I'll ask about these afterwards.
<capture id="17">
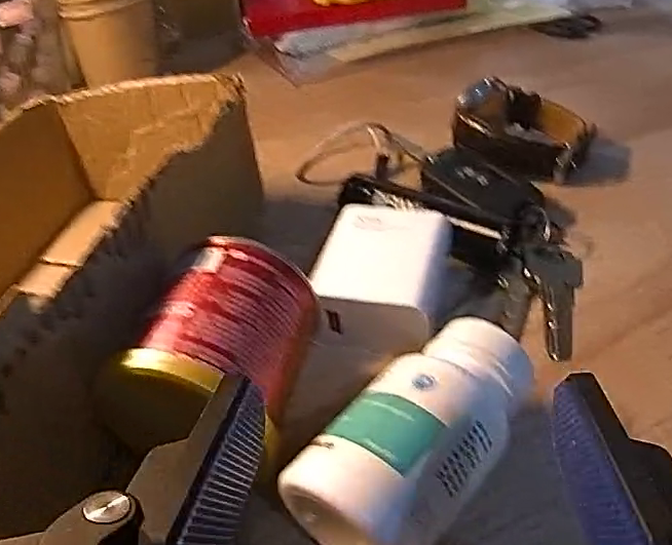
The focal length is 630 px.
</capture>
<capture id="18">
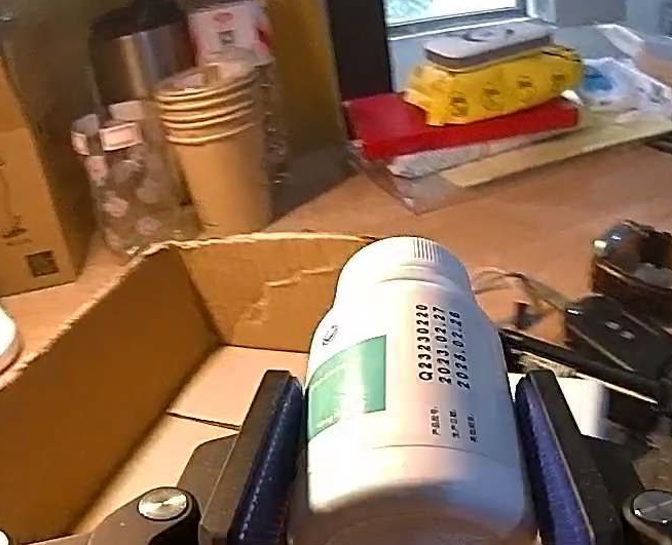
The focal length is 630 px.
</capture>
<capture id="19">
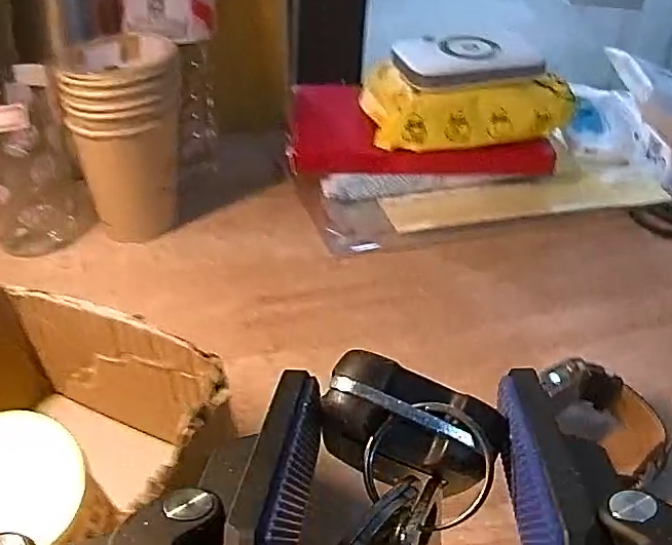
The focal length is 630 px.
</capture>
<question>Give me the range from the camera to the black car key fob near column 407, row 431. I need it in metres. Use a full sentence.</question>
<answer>The black car key fob near column 407, row 431 sits 0.114 m from the camera.</answer>
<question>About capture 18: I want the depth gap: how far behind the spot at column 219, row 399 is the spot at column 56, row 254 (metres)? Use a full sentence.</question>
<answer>Along the optical axis, the spot at column 56, row 254 is offset behind the spot at column 219, row 399 by 0.120 m.</answer>
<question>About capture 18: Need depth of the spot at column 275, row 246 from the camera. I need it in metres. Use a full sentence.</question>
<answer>The spot at column 275, row 246 has a depth from the camera of 0.298 m.</answer>
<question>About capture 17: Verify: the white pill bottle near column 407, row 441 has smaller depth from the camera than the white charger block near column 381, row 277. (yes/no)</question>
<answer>Yes</answer>
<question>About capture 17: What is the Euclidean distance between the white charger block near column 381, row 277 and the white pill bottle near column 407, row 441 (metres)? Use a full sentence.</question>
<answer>The actual distance between the white charger block near column 381, row 277 and the white pill bottle near column 407, row 441 is close to 0.082 m.</answer>
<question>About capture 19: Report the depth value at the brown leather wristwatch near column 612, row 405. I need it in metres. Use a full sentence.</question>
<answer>The brown leather wristwatch near column 612, row 405 lies at roughly 0.268 m from the camera.</answer>
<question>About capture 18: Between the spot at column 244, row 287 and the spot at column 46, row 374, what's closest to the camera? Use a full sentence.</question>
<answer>When the spot at column 244, row 287 and the spot at column 46, row 374 are compared by distance to the camera, the closer is the spot at column 46, row 374.</answer>
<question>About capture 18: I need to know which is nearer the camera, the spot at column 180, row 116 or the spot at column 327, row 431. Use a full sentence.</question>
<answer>Weighing the spot at column 180, row 116 against the spot at column 327, row 431 for camera distance, the nearer is the spot at column 327, row 431.</answer>
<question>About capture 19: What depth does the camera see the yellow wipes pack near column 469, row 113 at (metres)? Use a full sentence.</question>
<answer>The camera sees the yellow wipes pack near column 469, row 113 at a depth of 0.394 m.</answer>
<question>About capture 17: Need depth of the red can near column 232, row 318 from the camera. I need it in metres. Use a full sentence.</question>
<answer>Relative to the camera, the red can near column 232, row 318 sits at a depth of 0.182 m.</answer>
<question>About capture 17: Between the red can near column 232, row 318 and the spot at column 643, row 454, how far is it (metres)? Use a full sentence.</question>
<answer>The vector from the spot at column 643, row 454 to the red can near column 232, row 318 has a length of 0.123 m.</answer>
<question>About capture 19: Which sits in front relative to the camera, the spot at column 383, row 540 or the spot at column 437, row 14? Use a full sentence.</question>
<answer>Between the spot at column 383, row 540 and the spot at column 437, row 14, the one more in the foreground is the spot at column 383, row 540.</answer>
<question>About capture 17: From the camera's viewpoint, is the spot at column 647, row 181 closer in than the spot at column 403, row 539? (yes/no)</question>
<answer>No</answer>
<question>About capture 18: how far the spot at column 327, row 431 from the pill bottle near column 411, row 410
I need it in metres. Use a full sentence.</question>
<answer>The pill bottle near column 411, row 410 lies at a distance from the spot at column 327, row 431 of about 0.014 m.</answer>
